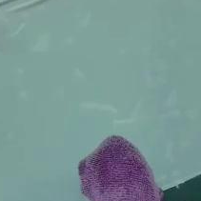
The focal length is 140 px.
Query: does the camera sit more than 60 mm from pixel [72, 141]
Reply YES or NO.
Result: YES.
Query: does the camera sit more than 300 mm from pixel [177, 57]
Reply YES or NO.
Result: NO.
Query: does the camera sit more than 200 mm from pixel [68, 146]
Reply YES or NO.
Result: NO.
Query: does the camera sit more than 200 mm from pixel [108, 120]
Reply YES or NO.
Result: NO.
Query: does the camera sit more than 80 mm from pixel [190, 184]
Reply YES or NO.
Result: YES.
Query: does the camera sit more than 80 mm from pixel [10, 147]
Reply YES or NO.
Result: YES.
